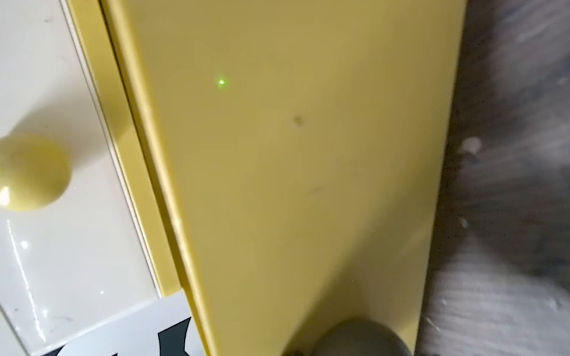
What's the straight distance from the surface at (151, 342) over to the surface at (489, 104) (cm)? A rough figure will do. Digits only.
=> 82
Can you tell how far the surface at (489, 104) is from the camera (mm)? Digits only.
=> 86
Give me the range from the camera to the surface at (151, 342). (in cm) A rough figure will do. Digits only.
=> 80
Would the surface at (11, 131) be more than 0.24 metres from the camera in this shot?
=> no
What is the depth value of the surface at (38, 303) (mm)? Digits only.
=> 215
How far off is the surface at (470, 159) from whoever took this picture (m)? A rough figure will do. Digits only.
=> 0.10
